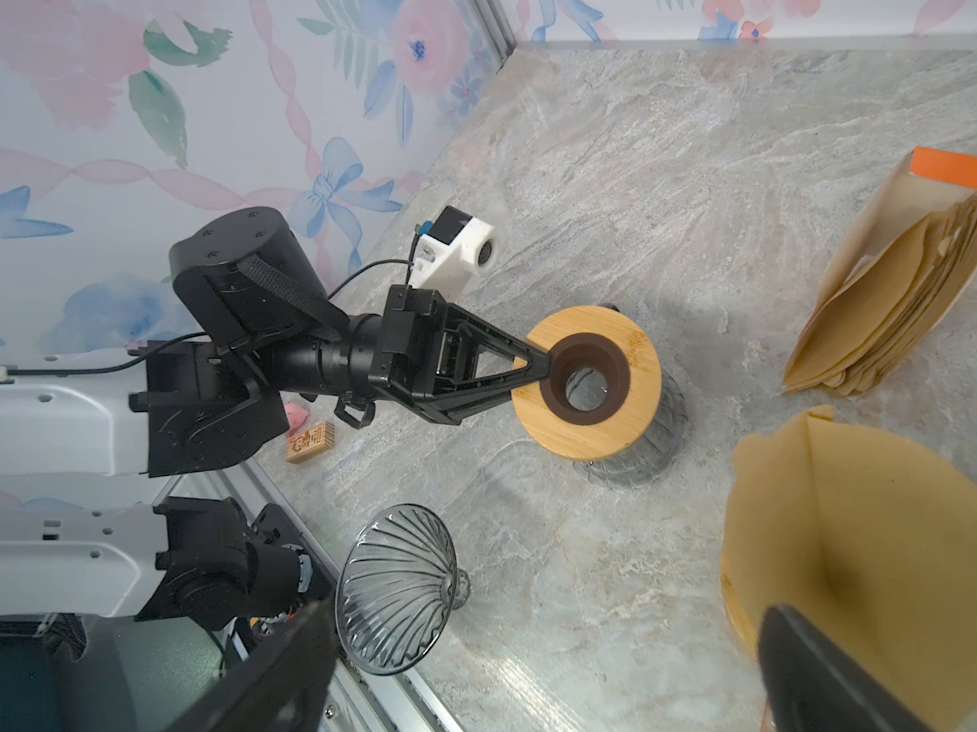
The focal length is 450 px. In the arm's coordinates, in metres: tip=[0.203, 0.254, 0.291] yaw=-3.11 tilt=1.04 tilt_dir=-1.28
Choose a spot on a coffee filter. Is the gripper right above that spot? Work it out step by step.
Coffee filter: pixel (873, 548)
Going straight down, the gripper lands at: (700, 642)
Gap right in the image ≈ 0.094 m
Gap up in the image ≈ 0.032 m
Image right, in the arm's axes = (cos(yaw), sin(yaw)) = (cos(-3.11), sin(-3.11)) = (-1.000, -0.032)
Image up, in the arm's axes = (-sin(yaw), cos(yaw)) = (0.032, -1.000)
Move = gap right × image right + gap up × image up = 0.094 × (-1.000, -0.032) + 0.032 × (0.032, -1.000) = (-0.093, -0.035) m
New position = tip + move = (0.203, 0.254) + (-0.093, -0.035) = (0.110, 0.219) m
Distance to move = √((-0.093)² + (-0.035)²) = 0.099 m
Lined up (within 0.02 m)? 0.099 ≥ 0.02, so no
